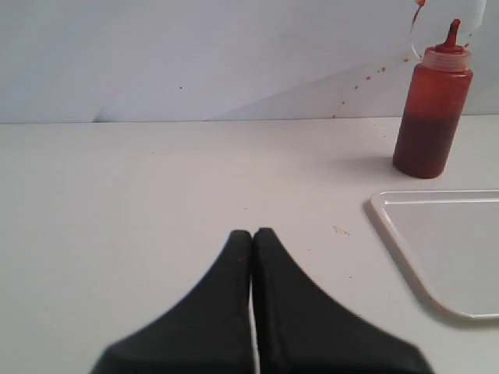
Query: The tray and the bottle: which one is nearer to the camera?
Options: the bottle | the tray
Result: the tray
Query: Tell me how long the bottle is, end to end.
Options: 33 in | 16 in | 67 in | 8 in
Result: 8 in
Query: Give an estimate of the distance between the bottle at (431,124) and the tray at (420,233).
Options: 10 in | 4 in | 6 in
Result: 6 in
